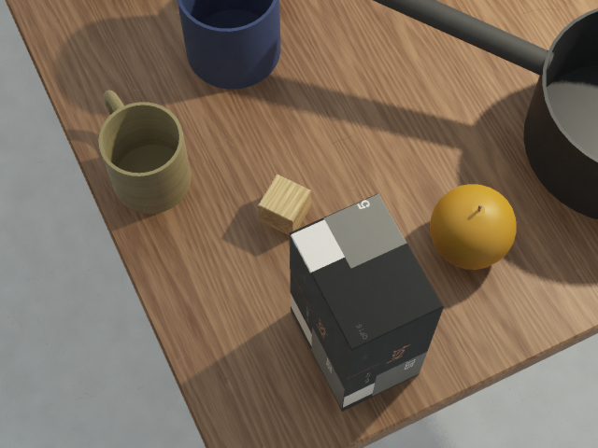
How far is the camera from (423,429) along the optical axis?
1743 mm

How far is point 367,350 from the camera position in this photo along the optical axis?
2.456 feet

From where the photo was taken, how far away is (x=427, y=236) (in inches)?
37.29

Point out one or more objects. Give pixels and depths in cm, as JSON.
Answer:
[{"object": "box", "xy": [361, 301], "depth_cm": 74.3}]

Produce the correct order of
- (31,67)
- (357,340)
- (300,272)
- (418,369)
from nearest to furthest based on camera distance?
(357,340) → (300,272) → (418,369) → (31,67)

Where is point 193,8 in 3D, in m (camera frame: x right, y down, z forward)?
(-0.098, -0.201, 1.004)

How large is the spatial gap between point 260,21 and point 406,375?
32.5 centimetres

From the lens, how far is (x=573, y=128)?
3.237ft

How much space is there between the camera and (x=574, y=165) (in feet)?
2.948

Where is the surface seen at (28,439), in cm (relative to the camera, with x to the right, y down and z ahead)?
(-43.6, 34.7, 173.7)

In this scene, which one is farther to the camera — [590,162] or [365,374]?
[590,162]

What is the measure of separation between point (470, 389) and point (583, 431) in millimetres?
927

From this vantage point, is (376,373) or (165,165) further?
(165,165)

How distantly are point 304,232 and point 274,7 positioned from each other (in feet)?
0.849

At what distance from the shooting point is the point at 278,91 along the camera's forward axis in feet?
3.303

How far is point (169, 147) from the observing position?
0.977 m

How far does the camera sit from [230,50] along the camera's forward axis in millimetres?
948

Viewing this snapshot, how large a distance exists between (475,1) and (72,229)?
1038mm
